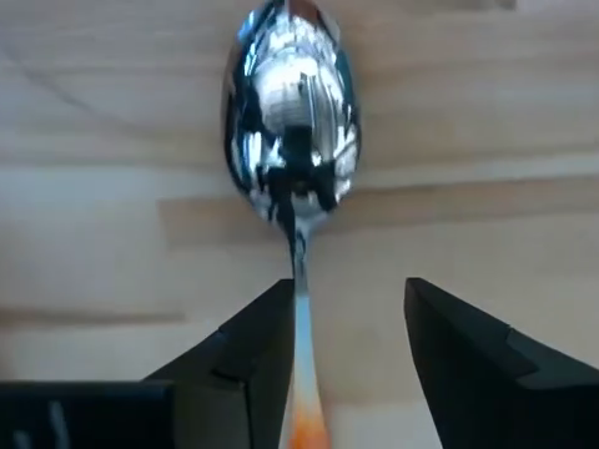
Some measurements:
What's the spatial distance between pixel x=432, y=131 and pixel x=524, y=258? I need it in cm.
Approximately 5.5 cm
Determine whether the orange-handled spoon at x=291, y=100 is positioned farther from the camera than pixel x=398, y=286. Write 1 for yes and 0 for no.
0
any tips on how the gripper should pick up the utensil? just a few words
grip it gently by the handle
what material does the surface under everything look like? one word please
wood
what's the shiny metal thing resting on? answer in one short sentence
the spoon is lying on a wooden surface.
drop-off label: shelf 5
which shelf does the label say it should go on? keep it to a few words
shelf 5
